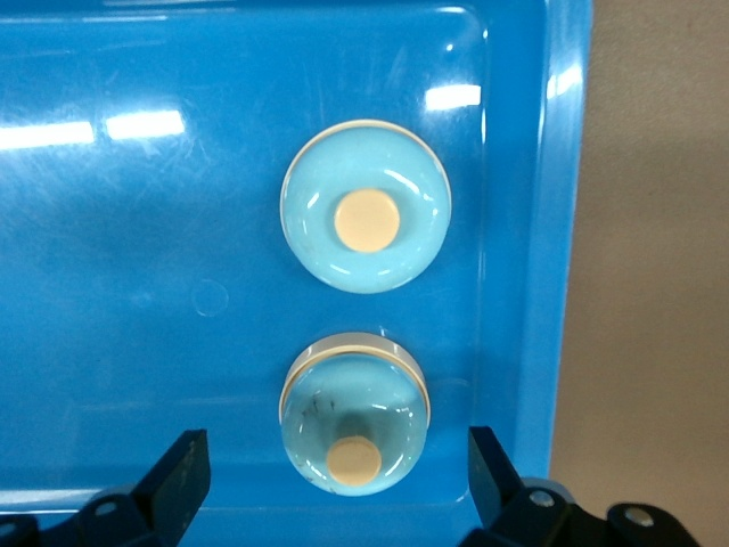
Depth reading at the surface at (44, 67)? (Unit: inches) 6.4 inches
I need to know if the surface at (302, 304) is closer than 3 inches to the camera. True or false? false
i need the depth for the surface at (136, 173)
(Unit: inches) 6.8 inches
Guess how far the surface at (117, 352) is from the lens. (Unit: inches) 7.5 inches
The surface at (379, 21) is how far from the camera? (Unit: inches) 6.2 inches
